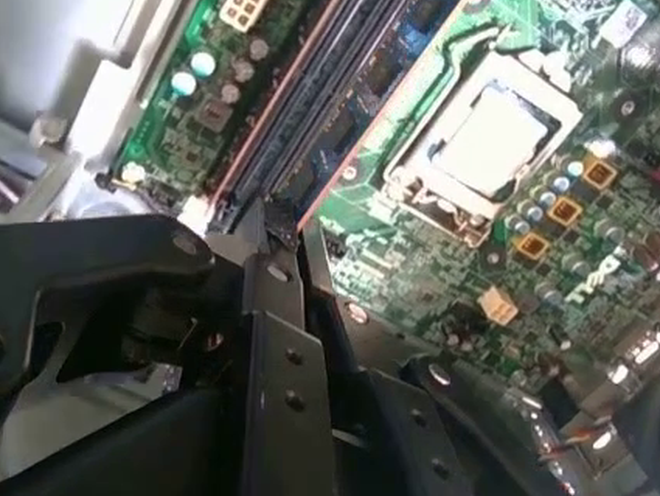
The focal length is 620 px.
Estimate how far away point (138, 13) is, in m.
0.227
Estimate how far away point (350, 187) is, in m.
0.246
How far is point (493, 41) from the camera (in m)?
0.215
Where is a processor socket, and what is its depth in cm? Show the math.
Position in the image: (488, 131)
Opposite edges: (424, 216), (540, 74)
Apparent size = √((540 − 424)² + (216 − 74)²) = 183 px
Physical size ≈ 6.6 cm
Depth = focal length × physical size / apparent size = 620 × 6.6 / 183 = 22.4 cm
